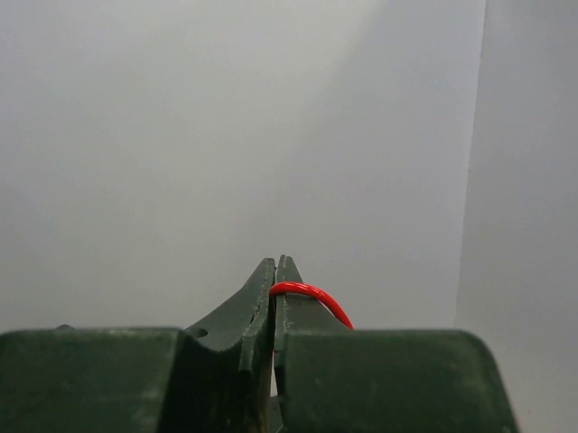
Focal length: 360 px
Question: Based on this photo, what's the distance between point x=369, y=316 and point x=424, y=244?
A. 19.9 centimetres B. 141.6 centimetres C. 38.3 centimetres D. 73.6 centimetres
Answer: A.

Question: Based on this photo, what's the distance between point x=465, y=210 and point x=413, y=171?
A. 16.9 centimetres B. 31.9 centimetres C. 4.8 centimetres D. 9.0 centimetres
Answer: A.

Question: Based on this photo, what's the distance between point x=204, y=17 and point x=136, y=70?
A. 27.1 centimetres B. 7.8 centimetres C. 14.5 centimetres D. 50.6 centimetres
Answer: C.

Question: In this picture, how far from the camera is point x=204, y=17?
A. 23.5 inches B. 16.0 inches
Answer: A.

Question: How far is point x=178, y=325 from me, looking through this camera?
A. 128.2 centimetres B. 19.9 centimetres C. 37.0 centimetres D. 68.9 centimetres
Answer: D.

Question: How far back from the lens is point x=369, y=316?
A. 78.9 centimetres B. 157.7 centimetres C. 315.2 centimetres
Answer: A.

